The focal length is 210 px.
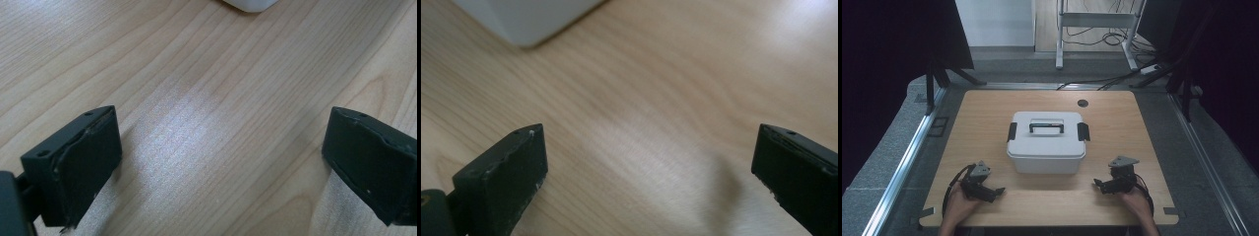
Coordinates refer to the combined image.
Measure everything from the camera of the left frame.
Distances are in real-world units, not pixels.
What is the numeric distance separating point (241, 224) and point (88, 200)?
0.058 m

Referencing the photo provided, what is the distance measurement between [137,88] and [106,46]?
0.034 m

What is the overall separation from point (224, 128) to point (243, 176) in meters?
0.024

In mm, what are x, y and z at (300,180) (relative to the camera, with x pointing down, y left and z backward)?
(28, -41, -95)

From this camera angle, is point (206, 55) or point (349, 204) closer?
point (349, 204)

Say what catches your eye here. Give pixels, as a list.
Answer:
- grey box (249, 4)

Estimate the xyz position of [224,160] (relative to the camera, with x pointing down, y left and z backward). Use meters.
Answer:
(0.019, -0.007, -0.098)

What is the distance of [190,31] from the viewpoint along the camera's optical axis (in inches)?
4.99

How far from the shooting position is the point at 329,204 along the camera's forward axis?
0.298 feet

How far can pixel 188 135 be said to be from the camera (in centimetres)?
10.2

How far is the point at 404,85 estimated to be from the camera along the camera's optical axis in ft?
0.376

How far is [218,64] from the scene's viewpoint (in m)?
0.118

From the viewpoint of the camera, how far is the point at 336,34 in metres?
0.128

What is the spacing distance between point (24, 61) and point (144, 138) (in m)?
0.083

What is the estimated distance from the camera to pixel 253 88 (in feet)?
0.370

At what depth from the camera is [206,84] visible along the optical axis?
0.371ft
